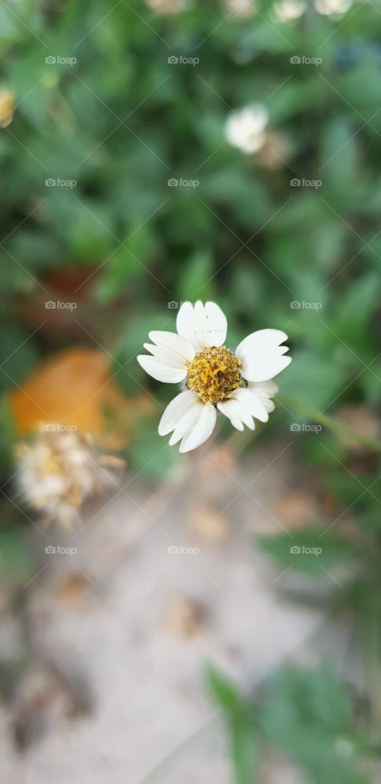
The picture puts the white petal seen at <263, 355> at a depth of 9.1 centimetres.
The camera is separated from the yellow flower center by 9.1 centimetres.
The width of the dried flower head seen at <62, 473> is 1.2 centimetres.
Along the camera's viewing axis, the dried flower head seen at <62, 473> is 12.3 centimetres out.
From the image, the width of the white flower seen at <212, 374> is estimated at 1.3 centimetres.
